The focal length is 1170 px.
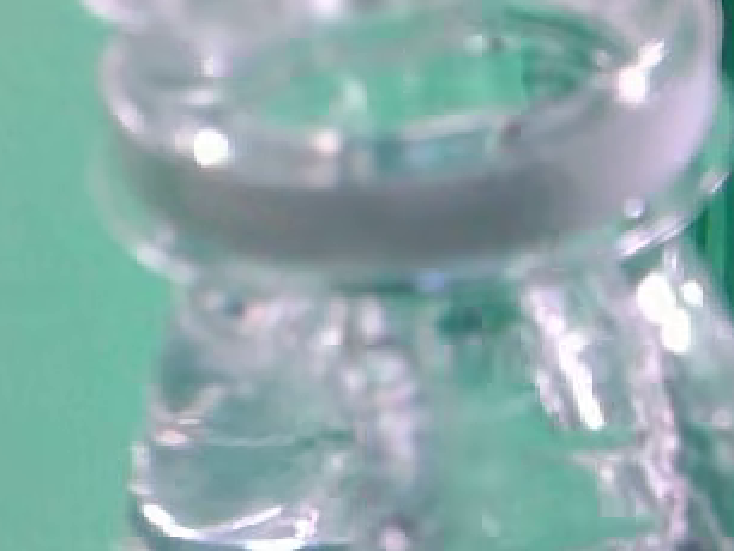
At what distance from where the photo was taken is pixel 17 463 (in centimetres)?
23.1

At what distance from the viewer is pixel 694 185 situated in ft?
1.395

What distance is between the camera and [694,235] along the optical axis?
16.74 inches

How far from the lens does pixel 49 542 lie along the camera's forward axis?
0.788 ft

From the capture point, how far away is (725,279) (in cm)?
42.1

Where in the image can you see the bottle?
(418, 451)

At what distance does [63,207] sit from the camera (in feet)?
0.765

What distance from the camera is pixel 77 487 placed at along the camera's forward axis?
245 millimetres
